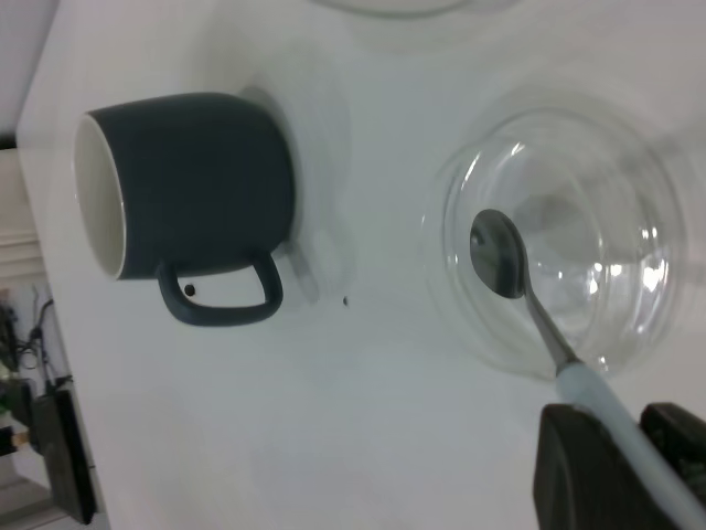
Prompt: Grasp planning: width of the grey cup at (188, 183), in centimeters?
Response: 11.2 cm

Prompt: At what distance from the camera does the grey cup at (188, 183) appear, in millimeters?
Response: 306 mm

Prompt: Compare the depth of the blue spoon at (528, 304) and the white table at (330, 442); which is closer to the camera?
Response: the blue spoon

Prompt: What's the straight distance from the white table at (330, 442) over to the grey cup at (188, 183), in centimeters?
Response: 15.8 cm

